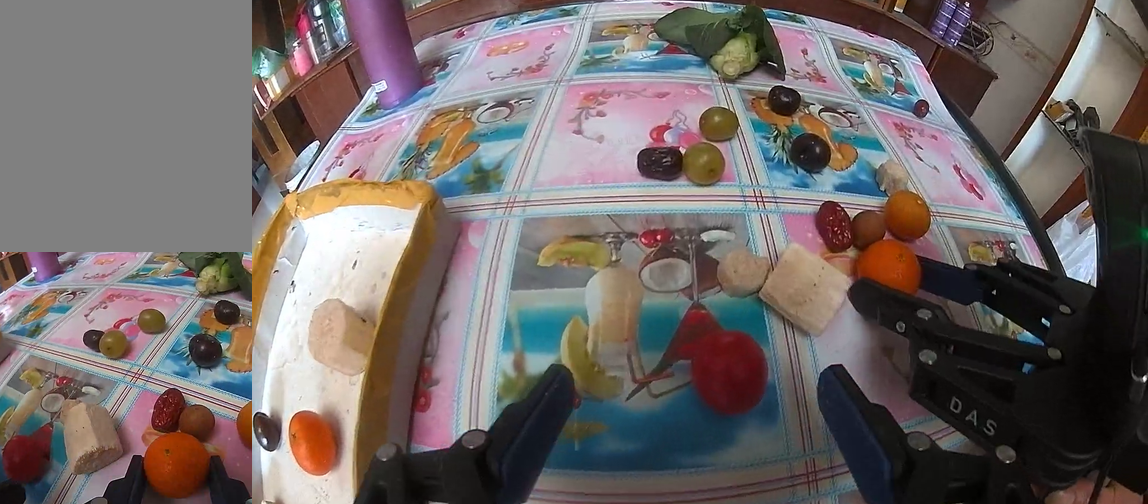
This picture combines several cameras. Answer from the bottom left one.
Looking at this photo, what's the depth of the brown longan at pixel (197, 421)?
A: 44.1 cm B: 6.1 cm C: 22.8 cm D: 11.7 cm
=> D
Looking at this photo, what's the depth of the spot at (140, 381)?
A: 11.5 cm B: 17.1 cm
=> B
Looking at this photo, what's the depth of the red date at pixel (168, 410)?
A: 8.0 cm B: 4.9 cm C: 3.0 cm D: 13.1 cm
=> D
Looking at this photo, what's the depth of the spot at (61, 372)?
A: 9.7 cm B: 20.0 cm
=> B
Looking at this photo, what's the depth of the spot at (240, 348)?
A: 30.5 cm B: 52.9 cm C: 91.8 cm D: 17.6 cm
=> D
